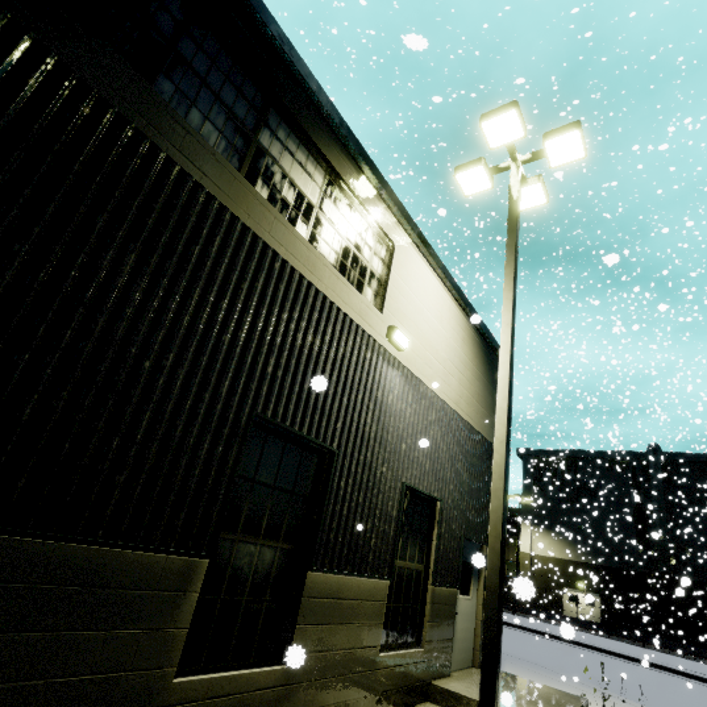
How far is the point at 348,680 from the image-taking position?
18.0ft

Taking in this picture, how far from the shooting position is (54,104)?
3445 mm

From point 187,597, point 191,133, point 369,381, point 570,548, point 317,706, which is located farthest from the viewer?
point 570,548

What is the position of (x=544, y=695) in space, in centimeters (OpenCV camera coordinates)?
(362, 650, 777)

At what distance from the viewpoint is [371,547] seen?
6.23m

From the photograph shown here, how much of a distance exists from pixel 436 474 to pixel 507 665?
274 inches

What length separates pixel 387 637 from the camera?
657cm

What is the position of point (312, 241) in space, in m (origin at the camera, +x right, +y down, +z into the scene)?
(-0.58, -1.60, 6.09)

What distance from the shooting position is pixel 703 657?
77.4 ft

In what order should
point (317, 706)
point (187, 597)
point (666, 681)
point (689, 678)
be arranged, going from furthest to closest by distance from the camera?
point (689, 678) → point (666, 681) → point (317, 706) → point (187, 597)

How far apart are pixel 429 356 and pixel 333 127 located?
4.40 metres

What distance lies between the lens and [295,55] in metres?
5.75

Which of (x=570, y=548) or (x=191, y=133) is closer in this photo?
(x=191, y=133)

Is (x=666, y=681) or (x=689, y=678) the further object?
(x=689, y=678)

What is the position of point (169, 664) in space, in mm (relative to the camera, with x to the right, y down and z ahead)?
(-1625, 2738, 3651)

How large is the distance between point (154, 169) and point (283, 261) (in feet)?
5.69

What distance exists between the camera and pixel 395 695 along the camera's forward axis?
6.32m

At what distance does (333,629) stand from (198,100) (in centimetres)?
657

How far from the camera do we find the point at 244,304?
4771 mm

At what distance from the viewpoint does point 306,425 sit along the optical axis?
5368mm

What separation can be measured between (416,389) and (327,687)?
4.70 meters

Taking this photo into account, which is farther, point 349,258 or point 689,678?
point 689,678

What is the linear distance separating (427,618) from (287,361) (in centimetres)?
549
